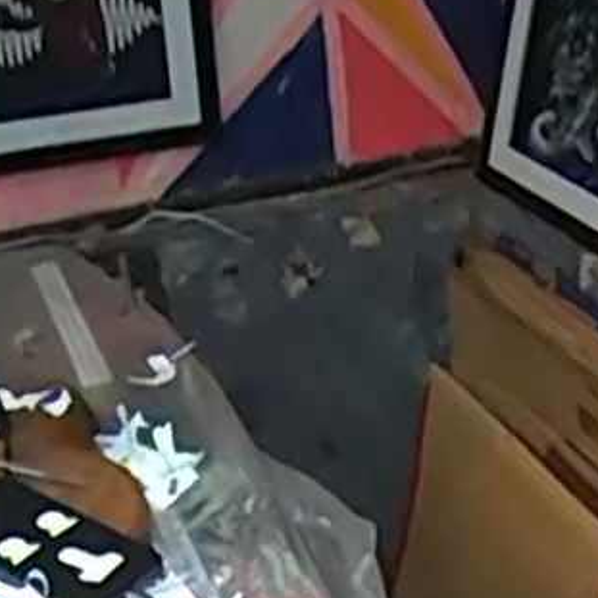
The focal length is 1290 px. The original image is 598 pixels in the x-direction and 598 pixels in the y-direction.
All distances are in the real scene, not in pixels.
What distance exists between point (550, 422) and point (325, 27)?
66.3 centimetres

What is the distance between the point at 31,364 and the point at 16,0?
72.4cm

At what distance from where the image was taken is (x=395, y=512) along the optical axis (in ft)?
6.315

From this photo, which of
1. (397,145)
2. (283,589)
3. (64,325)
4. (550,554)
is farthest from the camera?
(397,145)

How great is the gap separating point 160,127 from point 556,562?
836 millimetres

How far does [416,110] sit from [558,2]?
0.257 meters

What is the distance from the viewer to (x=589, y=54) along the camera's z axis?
1.764 metres

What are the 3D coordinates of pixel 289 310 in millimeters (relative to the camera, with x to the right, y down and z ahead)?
(-14, 17, 1884)

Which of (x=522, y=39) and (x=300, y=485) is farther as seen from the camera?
(x=522, y=39)

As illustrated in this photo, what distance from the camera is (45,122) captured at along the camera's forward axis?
1.812 meters

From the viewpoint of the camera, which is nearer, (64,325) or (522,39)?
(64,325)

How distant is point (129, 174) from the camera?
1.860 metres

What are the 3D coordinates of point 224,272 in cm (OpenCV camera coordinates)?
(-10.7, -3.8, 184.1)

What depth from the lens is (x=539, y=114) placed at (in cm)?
185.9

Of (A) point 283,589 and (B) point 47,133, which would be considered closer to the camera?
(A) point 283,589

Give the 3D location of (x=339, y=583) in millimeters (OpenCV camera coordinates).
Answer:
(28, 196, 876)

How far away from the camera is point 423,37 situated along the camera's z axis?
1940 millimetres

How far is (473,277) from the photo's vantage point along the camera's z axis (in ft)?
6.274

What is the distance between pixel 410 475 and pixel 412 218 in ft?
1.277

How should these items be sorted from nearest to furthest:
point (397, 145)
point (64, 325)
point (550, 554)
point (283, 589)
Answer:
point (283, 589)
point (64, 325)
point (550, 554)
point (397, 145)

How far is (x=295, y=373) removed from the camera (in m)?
1.865

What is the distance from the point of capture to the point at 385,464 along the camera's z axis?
192.7 cm

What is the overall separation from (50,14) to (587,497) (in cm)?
98.4
